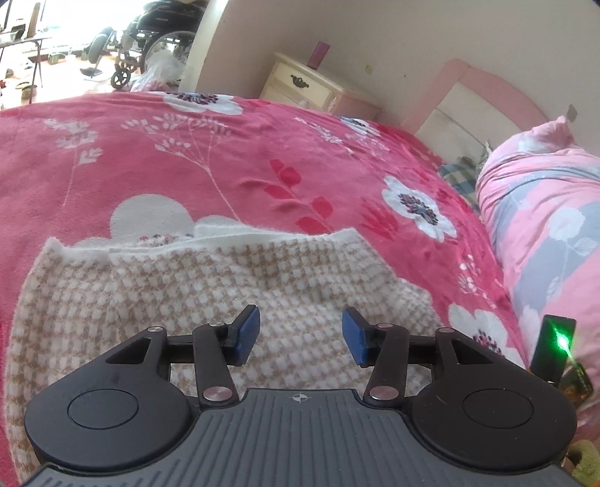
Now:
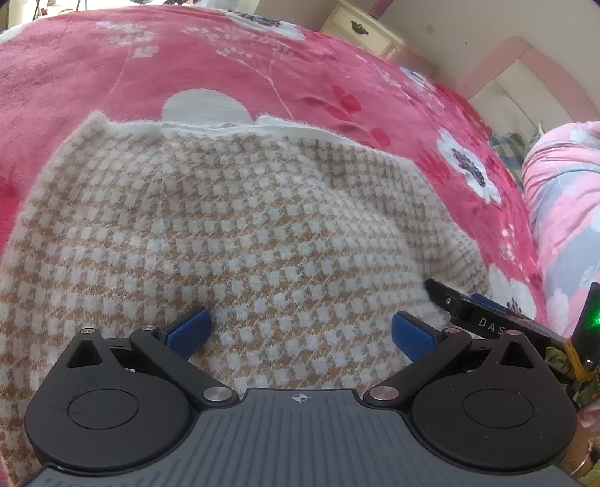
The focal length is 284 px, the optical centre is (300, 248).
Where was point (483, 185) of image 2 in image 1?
[435, 224]
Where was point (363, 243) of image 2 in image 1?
[298, 341]
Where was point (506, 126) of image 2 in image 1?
[455, 151]
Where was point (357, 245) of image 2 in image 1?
[292, 344]
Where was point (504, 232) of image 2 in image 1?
[463, 266]
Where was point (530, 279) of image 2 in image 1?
[497, 304]
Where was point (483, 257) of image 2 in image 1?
[439, 303]
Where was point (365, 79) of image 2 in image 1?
[304, 145]
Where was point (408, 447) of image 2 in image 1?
on the gripper
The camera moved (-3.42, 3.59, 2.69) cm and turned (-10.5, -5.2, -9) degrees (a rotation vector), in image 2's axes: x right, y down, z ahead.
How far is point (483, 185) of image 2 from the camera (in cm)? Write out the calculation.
In image 1: (435, 224)
Lens distortion: too large to triangulate
Estimated depth ≈ 56.7 cm
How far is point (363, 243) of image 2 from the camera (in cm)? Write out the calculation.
In image 1: (298, 341)
Lens distortion: small
Without the rotation = (298, 341) rotated by (10.5, 5.2, 9) degrees = (313, 287)
Disparity in x = 313 − 363 = -50 px
Pixels from centre = 313 − 300 = 13 px
Depth = (focal length × move right − pixels from centre × move ahead) ÷ disparity = (284 × (-3.42) − 13 × 2.69) ÷ (-50) = (-971.28 − 34.97) ÷ (-50) = -1006.25 ÷ (-50) = 20.1 cm
